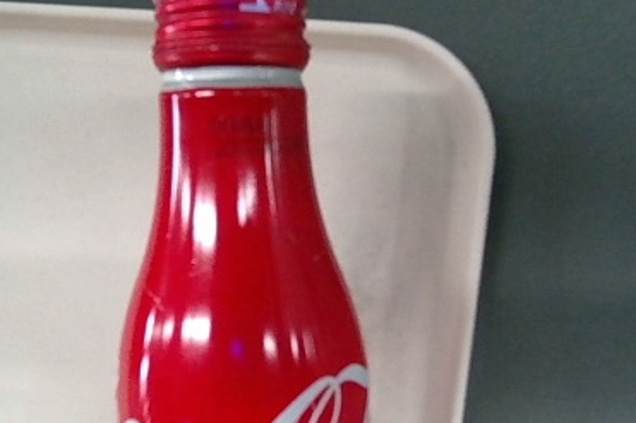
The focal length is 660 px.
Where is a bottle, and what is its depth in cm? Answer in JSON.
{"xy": [246, 381], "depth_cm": 11.0}
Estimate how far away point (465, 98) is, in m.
0.189
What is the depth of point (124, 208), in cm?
20.7
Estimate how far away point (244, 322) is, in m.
0.111
